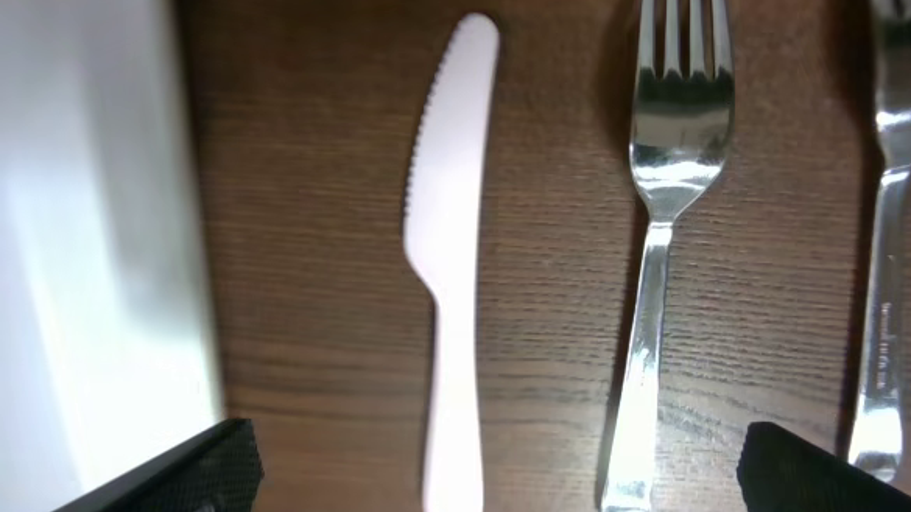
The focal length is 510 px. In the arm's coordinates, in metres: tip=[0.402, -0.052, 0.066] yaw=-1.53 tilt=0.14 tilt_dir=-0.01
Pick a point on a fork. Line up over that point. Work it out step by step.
Fork: at (682, 100)
Spot straight below the gripper: (493, 304)
Offset right in the picture ≈ 0.050 m
Offset up in the picture ≈ 0.063 m
Picture right, in the arm's axes = (cos(yaw), sin(yaw)) = (cos(-1.53), sin(-1.53)) = (0.041, -0.999)
Picture up, in the arm's axes = (-sin(yaw), cos(yaw)) = (0.999, 0.041)
Move = offset right × picture right + offset up × picture up = 0.050 × (0.041, -0.999) + 0.063 × (0.999, 0.041) = (0.065, -0.047) m
Goal = tip + move = (0.402, -0.052) + (0.065, -0.047) = (0.467, -0.099) m
Length of the move = √(0.065² + (-0.047)²) = 0.080 m
Lined up to begin with (within 0.02 m)? 0.080 ≥ 0.02, so no
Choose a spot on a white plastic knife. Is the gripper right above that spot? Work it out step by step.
White plastic knife: at (447, 156)
Spot straight below the gripper: (493, 304)
Offset right in the picture ≈ -0.013 m
Offset up in the picture ≈ 0.048 m
Picture right, in the arm's axes = (cos(yaw), sin(yaw)) = (cos(-1.53), sin(-1.53)) = (0.041, -0.999)
Picture up, in the arm's axes = (-sin(yaw), cos(yaw)) = (0.999, 0.041)
Move = offset right × picture right + offset up × picture up = -0.013 × (0.041, -0.999) + 0.048 × (0.999, 0.041) = (0.047, 0.015) m
Goal = tip + move = (0.402, -0.052) + (0.047, 0.015) = (0.449, -0.037) m
Length of the move = √(0.047² + 0.015²) = 0.049 m
Lined up (within 0.02 m)? 0.049 ≥ 0.02, so no
